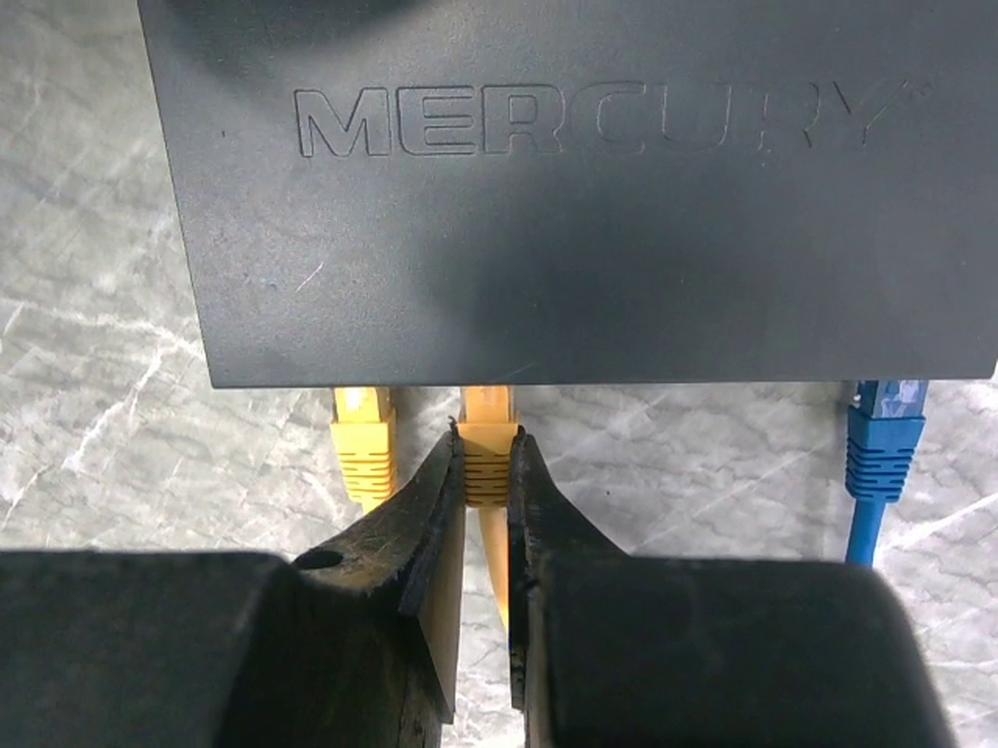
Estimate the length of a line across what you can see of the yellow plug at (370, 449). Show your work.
Actual span ~ 1.3 cm
Edges: (336, 450), (394, 449)
Span in pixels = sqrt((394 - 336)**2 + (450 - 449)**2) = 58 px
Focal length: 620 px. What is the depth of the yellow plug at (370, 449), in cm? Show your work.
Distance from the camera = focal length * actual span / span in pixels = 620 * 1.3 / 58 = 13.9 cm
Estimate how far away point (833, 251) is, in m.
0.11
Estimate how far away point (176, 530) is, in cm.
16.8
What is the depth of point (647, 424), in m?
0.15
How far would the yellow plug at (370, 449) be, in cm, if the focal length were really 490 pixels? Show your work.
Distance from the camera = focal length * actual span / span in pixels = 490 * 1.3 / 58 = 11.0 cm
